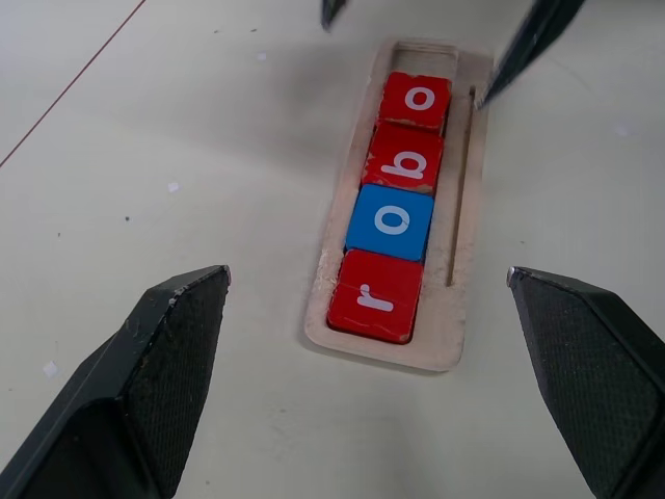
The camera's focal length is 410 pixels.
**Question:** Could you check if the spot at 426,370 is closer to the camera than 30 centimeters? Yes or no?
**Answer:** yes

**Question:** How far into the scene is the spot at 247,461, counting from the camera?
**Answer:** 13.7 centimeters

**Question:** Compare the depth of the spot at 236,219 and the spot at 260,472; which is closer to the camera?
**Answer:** the spot at 260,472

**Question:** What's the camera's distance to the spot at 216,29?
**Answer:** 23.8 centimeters

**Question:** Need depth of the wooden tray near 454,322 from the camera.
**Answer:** 15.1 centimeters

